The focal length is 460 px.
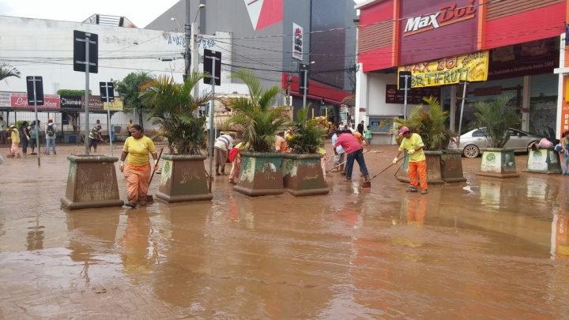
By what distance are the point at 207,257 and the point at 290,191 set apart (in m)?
4.53

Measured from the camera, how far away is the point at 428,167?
11.3 metres

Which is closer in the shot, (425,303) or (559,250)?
(425,303)

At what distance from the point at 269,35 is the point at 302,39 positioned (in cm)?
326

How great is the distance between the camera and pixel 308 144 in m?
9.83

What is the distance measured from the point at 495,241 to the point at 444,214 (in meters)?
1.78

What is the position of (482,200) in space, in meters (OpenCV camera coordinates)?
(3.99, 0.81, 9.30)

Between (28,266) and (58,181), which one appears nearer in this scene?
(28,266)

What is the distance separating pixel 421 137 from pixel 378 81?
59.0ft

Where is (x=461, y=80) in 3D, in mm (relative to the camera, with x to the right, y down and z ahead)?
(8138, -3641, 21234)

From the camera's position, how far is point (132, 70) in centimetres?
4628

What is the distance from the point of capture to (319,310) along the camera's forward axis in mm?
3678

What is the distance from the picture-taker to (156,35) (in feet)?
154

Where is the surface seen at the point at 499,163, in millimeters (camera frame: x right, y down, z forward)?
(5987, 110, 12812)

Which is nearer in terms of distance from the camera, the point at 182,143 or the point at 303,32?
the point at 182,143

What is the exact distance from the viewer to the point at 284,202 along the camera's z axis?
8.66 meters

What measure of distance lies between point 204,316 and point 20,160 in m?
17.3

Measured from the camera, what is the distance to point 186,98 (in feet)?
27.6

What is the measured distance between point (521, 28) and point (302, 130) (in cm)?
1329

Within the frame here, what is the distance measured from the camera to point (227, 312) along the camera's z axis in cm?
360

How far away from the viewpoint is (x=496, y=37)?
19484 mm

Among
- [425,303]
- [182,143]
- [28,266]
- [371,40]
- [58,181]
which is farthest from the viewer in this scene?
[371,40]

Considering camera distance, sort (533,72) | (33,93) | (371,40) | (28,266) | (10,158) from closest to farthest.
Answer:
(28,266) < (33,93) < (10,158) < (533,72) < (371,40)
